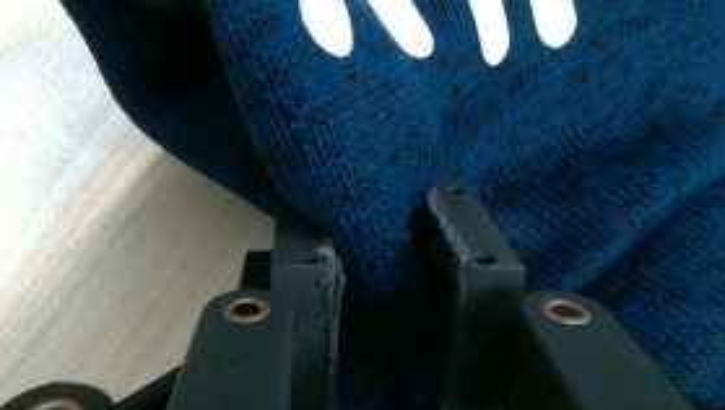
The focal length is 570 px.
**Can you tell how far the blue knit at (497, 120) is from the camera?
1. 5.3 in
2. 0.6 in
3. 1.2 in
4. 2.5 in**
1

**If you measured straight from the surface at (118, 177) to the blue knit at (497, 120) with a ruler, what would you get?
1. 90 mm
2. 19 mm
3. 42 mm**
1

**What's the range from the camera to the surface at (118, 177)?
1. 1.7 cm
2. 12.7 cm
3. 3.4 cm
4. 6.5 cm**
2

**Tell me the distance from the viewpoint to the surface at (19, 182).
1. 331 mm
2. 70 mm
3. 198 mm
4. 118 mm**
4

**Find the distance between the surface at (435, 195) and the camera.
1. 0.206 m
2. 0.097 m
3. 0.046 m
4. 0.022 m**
2

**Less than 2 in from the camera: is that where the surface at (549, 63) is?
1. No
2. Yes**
1

